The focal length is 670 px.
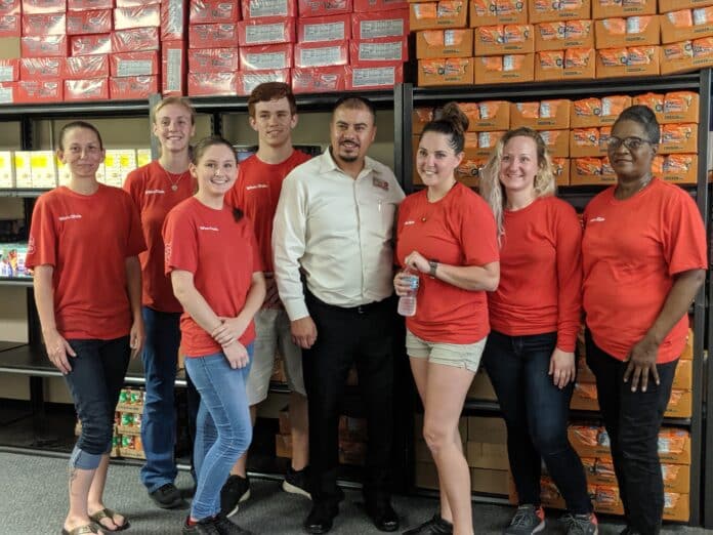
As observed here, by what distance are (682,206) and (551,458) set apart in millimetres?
1052

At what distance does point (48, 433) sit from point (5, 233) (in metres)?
1.21

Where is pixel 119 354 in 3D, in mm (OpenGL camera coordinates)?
(-964, -352, -2734)

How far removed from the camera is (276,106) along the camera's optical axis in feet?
9.37

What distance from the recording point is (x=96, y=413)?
261cm

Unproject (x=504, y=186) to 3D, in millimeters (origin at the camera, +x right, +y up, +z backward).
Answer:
(566, 312, -2574)

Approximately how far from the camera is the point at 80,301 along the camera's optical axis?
2619 mm

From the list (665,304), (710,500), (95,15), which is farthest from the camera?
(95,15)

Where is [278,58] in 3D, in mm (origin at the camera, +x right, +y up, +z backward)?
(-382, 1017, -3281)

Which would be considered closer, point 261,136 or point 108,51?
point 261,136

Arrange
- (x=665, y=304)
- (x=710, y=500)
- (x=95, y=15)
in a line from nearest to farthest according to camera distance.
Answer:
(x=665, y=304) → (x=710, y=500) → (x=95, y=15)

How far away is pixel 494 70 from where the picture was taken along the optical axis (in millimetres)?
2977

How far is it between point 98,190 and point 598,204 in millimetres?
1961

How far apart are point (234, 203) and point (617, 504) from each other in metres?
2.13

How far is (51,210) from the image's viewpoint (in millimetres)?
2576

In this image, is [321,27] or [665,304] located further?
[321,27]

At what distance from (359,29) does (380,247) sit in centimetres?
115

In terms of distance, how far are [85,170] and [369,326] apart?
1.28 metres

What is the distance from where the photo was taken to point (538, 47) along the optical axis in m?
2.93

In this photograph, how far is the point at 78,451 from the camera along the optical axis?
2668mm

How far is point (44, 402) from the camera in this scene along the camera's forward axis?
175 inches

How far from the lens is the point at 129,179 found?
3.05 meters

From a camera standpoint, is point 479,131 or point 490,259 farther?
point 479,131
